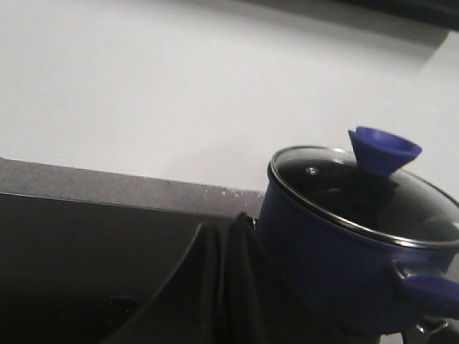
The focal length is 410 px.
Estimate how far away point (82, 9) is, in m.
0.515
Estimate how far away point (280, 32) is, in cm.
56.3
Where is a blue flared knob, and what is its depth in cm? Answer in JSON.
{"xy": [383, 150], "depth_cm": 31.4}
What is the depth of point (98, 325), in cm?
34.6
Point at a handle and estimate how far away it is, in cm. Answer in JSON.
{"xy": [446, 297], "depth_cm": 23.8}
